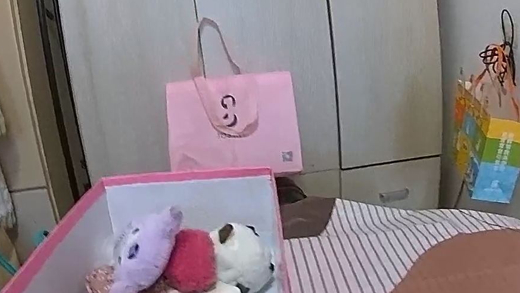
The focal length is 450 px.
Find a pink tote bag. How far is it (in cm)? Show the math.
Pixel: (237, 120)
Edge pixels: (166, 95), (293, 95)
Span in the image = 293 - 166 = 127 px
True span: about 31.2 cm
Depth = focal length * true span / span in the image = 450 * 31.2 / 127 = 110.6 cm
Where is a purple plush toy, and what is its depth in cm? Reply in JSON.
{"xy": [145, 246], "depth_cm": 37.9}
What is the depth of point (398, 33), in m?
1.116
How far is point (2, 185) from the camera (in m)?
1.278
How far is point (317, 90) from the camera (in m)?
1.160
